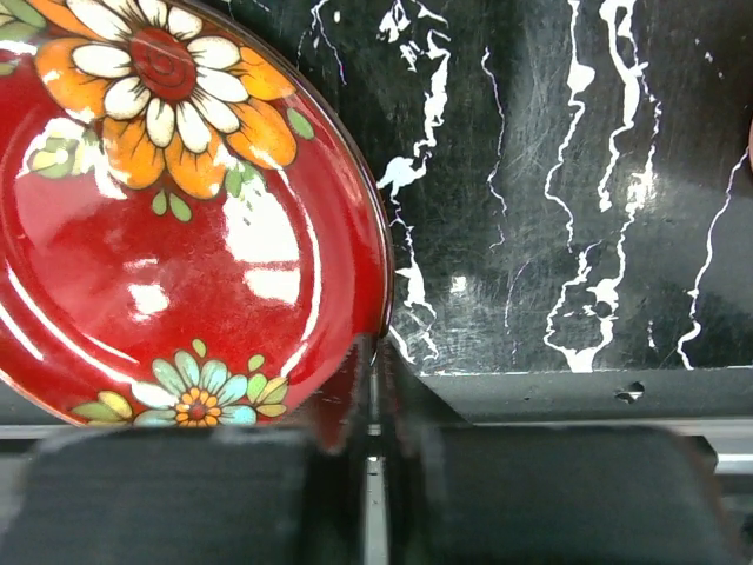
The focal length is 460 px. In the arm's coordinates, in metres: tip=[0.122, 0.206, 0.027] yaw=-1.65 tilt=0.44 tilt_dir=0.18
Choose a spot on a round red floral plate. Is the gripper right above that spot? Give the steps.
Round red floral plate: pixel (194, 246)
Spot straight below the gripper: (383, 316)
Offset right in the image ≈ -0.063 m
Offset up in the image ≈ 0.029 m
Image right, in the arm's axes = (cos(yaw), sin(yaw)) = (cos(-1.65), sin(-1.65)) = (-0.079, -0.997)
Image up, in the arm's axes = (-sin(yaw), cos(yaw)) = (0.997, -0.079)
Move = offset right × image right + offset up × image up = -0.063 × (-0.079, -0.997) + 0.029 × (0.997, -0.079) = (0.034, 0.061) m
Target = tip + move = (0.122, 0.206) + (0.034, 0.061) = (0.156, 0.267) m
Length of the move = √(0.034² + 0.061²) = 0.070 m
Lined up (within 0.02 m)? 0.070 ≥ 0.02, so no
